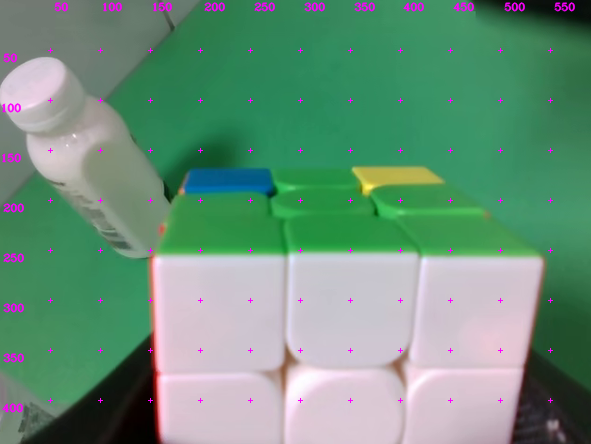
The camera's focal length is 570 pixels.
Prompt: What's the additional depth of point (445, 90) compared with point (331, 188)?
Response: approx. 340 millimeters

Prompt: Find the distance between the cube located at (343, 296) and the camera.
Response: approx. 78 millimeters

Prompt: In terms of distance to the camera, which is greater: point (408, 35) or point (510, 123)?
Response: point (408, 35)

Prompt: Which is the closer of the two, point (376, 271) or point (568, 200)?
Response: point (376, 271)

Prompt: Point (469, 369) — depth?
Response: approx. 83 millimeters

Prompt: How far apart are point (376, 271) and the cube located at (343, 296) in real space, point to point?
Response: approx. 6 millimeters

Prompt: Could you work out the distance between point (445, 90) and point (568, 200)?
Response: approx. 126 millimeters

